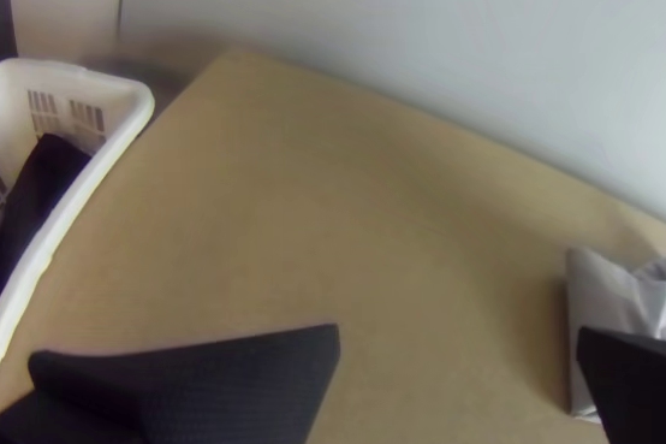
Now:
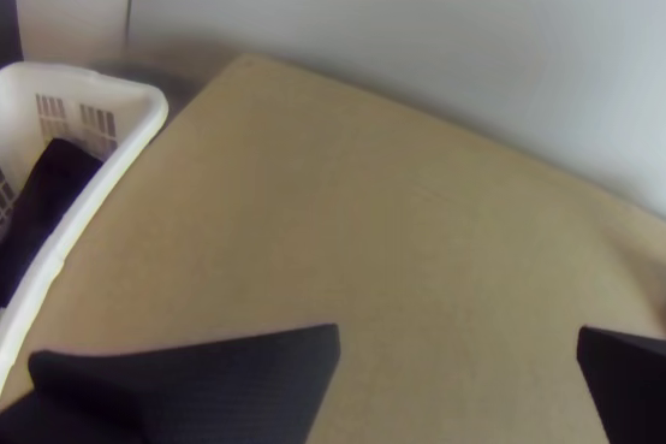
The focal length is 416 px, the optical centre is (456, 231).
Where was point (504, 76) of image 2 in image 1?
[491, 70]
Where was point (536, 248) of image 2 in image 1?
[519, 244]
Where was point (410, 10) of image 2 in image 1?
[397, 4]
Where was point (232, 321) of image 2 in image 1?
[213, 316]
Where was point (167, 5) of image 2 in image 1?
[158, 0]
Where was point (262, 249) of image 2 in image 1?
[243, 245]
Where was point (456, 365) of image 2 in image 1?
[434, 361]
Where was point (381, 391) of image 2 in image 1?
[358, 387]
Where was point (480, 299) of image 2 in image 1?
[460, 295]
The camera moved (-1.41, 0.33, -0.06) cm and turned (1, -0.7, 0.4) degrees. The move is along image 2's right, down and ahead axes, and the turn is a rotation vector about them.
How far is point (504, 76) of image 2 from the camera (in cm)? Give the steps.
Same point in image 1: (491, 70)
Lens distortion: too large to triangulate
Depth by eye: about 60.9 cm
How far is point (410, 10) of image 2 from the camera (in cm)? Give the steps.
Same point in image 1: (397, 4)
Lens distortion: too large to triangulate
Depth by eye: about 54.3 cm
